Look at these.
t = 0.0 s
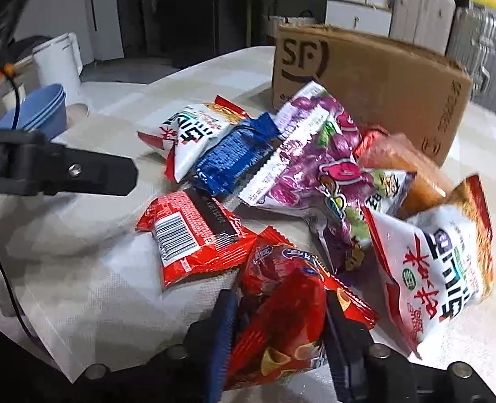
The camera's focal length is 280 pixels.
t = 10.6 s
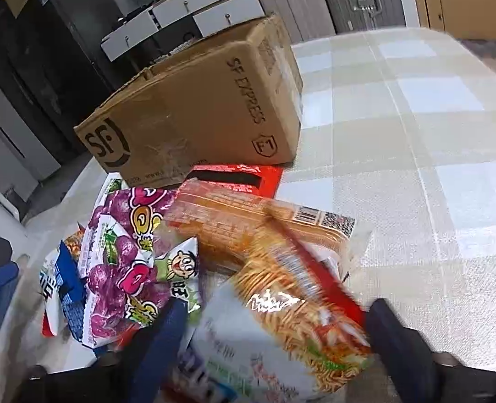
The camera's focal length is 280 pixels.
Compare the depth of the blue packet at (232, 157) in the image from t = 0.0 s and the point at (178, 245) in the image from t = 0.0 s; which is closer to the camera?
the point at (178, 245) in the image from t = 0.0 s
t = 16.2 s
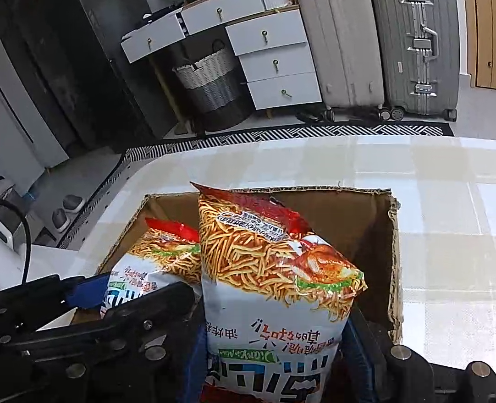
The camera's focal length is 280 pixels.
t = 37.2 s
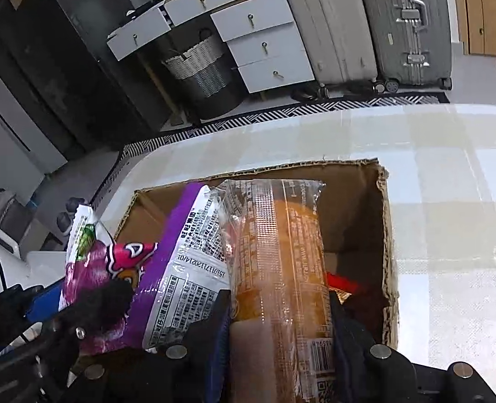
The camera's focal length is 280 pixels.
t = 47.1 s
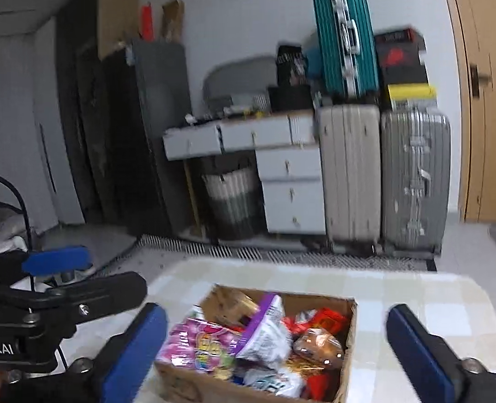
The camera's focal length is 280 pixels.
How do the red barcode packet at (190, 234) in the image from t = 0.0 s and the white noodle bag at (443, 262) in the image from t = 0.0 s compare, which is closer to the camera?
the white noodle bag
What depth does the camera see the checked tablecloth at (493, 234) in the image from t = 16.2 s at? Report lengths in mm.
roughly 208 millimeters
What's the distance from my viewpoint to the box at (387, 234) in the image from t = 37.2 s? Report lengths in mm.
roughly 122 millimeters
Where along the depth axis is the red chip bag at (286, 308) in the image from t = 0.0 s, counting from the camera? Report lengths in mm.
roughly 95 millimeters
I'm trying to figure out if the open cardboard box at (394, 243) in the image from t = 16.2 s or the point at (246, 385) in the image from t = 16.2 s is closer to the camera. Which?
the point at (246, 385) in the image from t = 16.2 s
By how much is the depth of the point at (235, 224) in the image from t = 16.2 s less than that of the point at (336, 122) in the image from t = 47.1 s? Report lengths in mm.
1388 millimeters
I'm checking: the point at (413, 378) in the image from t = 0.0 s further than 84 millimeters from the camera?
no
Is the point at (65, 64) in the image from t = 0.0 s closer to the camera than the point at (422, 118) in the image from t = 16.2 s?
yes
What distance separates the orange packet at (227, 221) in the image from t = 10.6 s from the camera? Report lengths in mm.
roughly 152 millimeters
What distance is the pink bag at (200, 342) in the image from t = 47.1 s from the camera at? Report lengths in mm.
roughly 299 millimeters
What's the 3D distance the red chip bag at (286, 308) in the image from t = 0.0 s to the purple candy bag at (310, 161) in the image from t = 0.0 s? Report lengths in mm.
roughly 115 millimeters
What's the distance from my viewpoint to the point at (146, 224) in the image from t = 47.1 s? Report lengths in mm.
roughly 2407 millimeters
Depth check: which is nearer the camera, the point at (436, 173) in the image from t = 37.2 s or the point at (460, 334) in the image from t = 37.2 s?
the point at (460, 334) in the image from t = 37.2 s
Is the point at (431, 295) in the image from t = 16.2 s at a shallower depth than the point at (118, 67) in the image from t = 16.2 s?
yes
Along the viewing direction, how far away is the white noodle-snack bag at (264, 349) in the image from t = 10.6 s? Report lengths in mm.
roughly 92 millimeters
